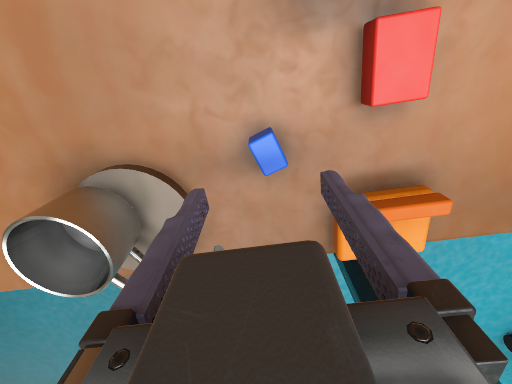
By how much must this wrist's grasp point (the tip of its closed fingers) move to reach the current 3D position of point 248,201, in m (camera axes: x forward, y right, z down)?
(0.127, -0.014, 0.013)

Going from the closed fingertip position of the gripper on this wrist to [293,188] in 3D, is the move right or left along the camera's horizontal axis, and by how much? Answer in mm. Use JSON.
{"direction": "right", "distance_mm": 41}

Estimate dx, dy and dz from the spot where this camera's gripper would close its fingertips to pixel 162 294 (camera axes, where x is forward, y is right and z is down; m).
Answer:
(-0.077, -0.041, 0.041)

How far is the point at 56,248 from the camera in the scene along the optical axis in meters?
0.27

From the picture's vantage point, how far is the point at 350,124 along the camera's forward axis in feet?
0.83

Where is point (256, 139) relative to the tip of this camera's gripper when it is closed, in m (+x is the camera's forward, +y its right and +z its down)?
(0.065, -0.004, -0.050)

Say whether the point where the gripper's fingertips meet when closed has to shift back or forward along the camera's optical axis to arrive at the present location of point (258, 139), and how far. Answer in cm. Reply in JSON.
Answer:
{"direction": "forward", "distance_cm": 6.4}

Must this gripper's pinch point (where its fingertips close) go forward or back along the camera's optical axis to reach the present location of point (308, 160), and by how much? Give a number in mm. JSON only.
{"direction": "forward", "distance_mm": 104}

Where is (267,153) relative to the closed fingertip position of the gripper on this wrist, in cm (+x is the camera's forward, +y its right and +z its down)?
(6.9, 0.7, -3.7)

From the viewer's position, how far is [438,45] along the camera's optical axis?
223mm

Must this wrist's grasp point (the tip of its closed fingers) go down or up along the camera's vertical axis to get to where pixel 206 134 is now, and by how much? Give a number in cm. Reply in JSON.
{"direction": "up", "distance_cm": 6.2}

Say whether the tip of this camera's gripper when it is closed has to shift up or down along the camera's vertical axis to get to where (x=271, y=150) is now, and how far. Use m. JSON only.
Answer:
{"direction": "up", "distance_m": 0.040}

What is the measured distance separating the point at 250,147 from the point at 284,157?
0.04m

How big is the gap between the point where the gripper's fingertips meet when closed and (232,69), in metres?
0.14

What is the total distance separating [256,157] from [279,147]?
0.03 m

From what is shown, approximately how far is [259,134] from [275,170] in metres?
0.04

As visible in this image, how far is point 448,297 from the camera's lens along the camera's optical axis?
0.07 m

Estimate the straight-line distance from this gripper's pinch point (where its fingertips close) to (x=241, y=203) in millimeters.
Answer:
131

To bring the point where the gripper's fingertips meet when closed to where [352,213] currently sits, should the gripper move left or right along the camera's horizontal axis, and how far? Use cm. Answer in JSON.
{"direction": "right", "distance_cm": 4.1}

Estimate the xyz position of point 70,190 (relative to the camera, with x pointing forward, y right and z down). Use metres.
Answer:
(0.261, -0.204, -0.002)
